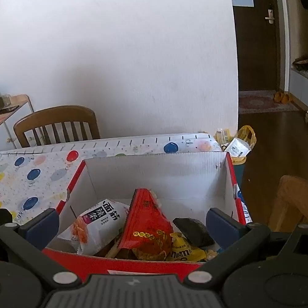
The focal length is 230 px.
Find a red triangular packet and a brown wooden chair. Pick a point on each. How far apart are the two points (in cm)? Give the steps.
Red triangular packet: pixel (147, 221), depth ~ 30.2 cm
Brown wooden chair: pixel (57, 126), depth ~ 109.9 cm
Difference in the image plane ~ 46.2 cm
Depth difference = 109.9 - 30.2 = 79.7 cm
Straight-line distance = sqrt(difference in the image plane**2 + depth difference**2) = sqrt(46.2**2 + 79.7**2) = 92.1 cm
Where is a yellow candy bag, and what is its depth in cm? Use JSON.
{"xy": [186, 251], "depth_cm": 29.5}
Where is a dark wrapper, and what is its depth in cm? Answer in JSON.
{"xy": [192, 227], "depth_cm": 32.1}
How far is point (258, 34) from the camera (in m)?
2.197
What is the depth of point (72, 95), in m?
1.331
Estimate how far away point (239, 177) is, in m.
1.222
